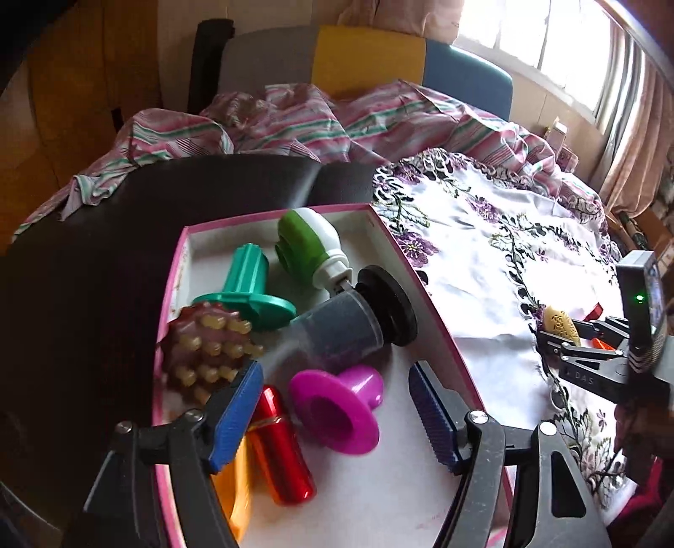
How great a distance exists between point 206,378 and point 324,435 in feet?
0.23

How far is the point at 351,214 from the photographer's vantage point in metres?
0.25

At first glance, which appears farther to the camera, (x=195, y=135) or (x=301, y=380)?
(x=195, y=135)

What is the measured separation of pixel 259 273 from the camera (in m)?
0.18

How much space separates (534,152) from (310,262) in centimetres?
71.8

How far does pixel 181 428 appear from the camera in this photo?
2.47 inches

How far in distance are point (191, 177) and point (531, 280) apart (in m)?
0.53

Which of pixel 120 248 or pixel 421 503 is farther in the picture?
pixel 120 248

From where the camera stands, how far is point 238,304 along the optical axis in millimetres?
154

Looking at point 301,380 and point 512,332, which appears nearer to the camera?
point 301,380

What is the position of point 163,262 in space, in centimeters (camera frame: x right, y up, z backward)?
(-18.0, 3.4, -22.8)

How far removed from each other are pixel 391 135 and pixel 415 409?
60.5 cm

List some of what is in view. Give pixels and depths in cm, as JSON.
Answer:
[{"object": "rumpled striped pink-and-green fabric", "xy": [295, 122], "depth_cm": 49.9}]

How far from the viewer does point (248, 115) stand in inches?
21.15

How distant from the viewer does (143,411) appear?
0.450 ft

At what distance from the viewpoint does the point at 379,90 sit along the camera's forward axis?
561mm

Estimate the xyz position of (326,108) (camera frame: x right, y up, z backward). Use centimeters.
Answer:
(-2.2, 45.9, -52.1)

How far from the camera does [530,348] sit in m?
0.20
